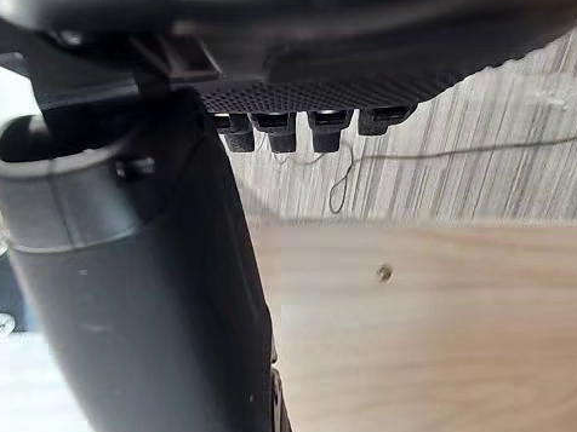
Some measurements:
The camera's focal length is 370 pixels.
Between the spot at (381, 202) and the spot at (258, 305), which is further from where the shot was taken?
The spot at (381, 202) is the farther one.
Of the spot at (418, 102) and the spot at (475, 44), is the latter farther from the camera? Reply YES or NO.
NO
Report the depth difference of the spot at (508, 360) with respect to the spot at (212, 150). (Unit: inches)
5.9 inches behind.
I want to know how far the spot at (384, 64) is from the camera. (Unit: inches)
2.1 inches or so.
